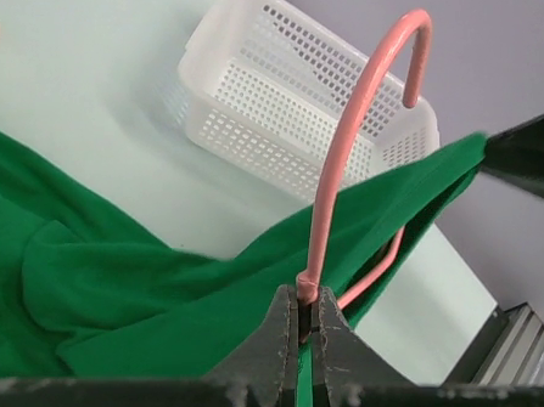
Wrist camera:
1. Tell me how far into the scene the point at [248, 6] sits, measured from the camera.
67.0 centimeters.
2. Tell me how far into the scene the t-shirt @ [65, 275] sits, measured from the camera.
38.2 centimeters.
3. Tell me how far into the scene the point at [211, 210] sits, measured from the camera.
55.9 centimeters.
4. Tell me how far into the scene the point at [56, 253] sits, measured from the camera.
38.6 centimeters.
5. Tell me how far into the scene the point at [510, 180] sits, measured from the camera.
32.7 centimeters.
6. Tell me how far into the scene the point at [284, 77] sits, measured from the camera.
73.5 centimeters.
